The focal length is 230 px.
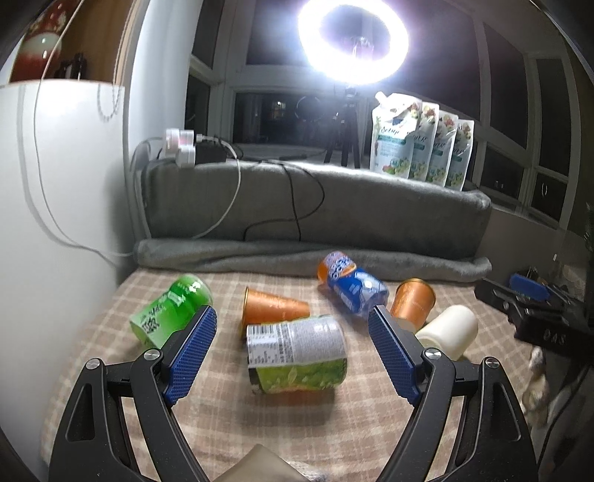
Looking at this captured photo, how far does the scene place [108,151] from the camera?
0.318 m

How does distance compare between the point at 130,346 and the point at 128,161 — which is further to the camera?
the point at 128,161

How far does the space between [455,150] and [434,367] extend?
0.674 metres

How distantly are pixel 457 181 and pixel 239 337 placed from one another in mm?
667

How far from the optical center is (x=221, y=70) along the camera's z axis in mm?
838

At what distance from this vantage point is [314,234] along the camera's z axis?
0.451m

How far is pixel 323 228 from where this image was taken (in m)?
0.446

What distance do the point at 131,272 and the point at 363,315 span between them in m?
0.508

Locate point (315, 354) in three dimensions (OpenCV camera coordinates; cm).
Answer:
(2.2, 10.0, 19.6)

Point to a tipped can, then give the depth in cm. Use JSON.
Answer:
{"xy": [297, 352], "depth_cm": 19.7}

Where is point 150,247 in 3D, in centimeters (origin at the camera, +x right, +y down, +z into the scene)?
(-28.5, 0.1, 39.8)

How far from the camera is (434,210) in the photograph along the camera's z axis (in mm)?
427

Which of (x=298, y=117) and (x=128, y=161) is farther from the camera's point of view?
(x=298, y=117)

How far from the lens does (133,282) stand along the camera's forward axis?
1.191ft

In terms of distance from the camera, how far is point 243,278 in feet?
1.362

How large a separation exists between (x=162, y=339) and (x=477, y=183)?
1.736 meters

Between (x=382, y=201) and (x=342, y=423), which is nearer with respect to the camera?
(x=342, y=423)

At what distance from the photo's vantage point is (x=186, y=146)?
37.7 cm
